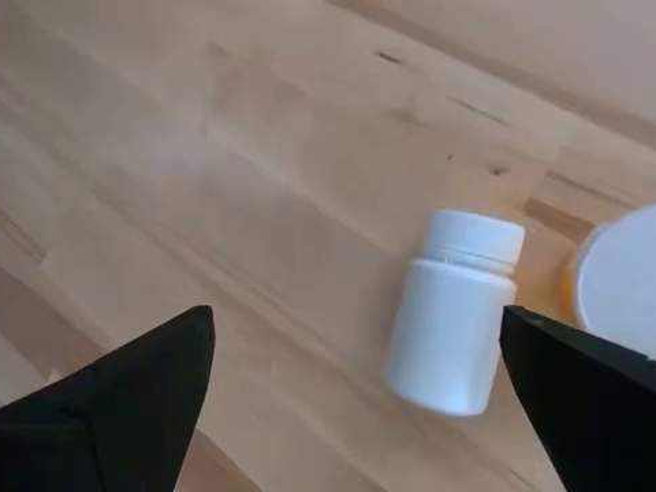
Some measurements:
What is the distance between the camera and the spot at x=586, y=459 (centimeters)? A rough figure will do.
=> approx. 8 centimeters
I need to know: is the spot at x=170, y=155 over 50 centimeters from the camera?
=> no
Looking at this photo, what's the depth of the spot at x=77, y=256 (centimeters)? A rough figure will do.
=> approx. 27 centimeters
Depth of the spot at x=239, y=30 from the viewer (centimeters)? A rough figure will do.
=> approx. 24 centimeters
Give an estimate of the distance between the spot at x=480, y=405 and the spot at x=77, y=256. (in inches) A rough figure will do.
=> approx. 10 inches
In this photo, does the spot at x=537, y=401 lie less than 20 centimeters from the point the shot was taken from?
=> yes
